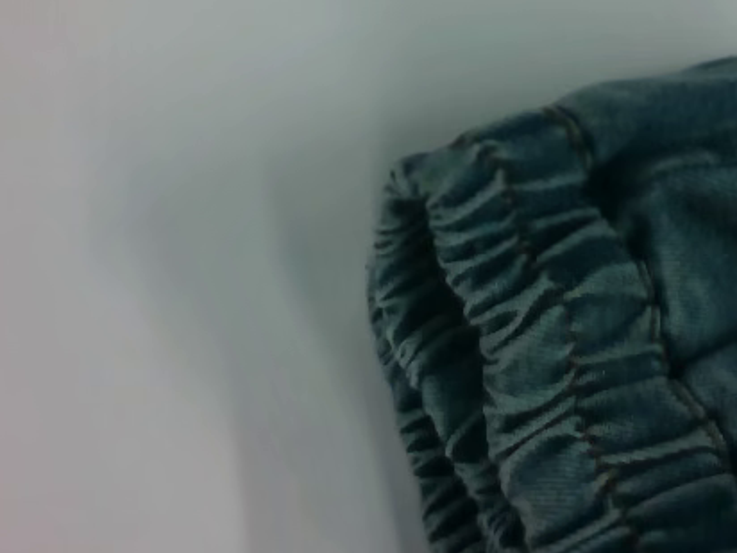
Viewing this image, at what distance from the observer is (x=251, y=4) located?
249mm

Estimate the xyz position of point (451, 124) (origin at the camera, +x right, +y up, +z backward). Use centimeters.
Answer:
(2.0, 3.6, -25.5)

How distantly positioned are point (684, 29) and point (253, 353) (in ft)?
0.511

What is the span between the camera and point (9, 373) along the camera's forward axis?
0.202 m

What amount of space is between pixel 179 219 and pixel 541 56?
0.105 m

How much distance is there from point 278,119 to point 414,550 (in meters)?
0.096

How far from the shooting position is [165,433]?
8.15 inches

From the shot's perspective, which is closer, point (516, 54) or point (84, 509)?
point (84, 509)

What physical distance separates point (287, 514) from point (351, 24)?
4.55 inches

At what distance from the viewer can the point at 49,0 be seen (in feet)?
0.763

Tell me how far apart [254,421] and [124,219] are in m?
0.048

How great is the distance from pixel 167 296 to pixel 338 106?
6.1 cm

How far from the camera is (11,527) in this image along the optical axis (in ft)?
0.633

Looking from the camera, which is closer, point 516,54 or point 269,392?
point 269,392

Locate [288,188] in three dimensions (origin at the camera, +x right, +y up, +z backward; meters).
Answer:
(-0.017, 0.019, -0.234)

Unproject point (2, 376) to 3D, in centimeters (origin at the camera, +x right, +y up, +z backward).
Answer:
(-6.6, -1.8, -20.1)

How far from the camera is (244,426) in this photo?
21.2cm

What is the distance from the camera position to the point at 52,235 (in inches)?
8.42

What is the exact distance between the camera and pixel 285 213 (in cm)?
23.2

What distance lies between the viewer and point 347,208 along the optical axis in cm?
23.7
